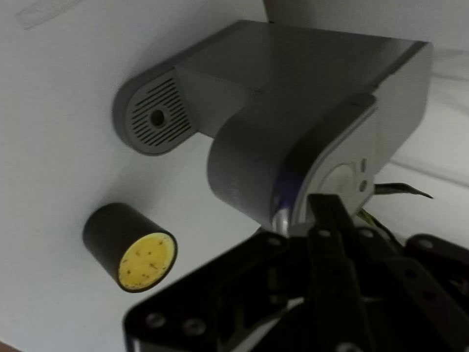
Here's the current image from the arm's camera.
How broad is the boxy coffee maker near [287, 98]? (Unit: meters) ~0.360 m
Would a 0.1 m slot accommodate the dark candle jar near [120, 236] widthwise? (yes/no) yes
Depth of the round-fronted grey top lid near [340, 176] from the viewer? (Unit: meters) ~0.334 m
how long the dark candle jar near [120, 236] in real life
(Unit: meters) ~0.124 m
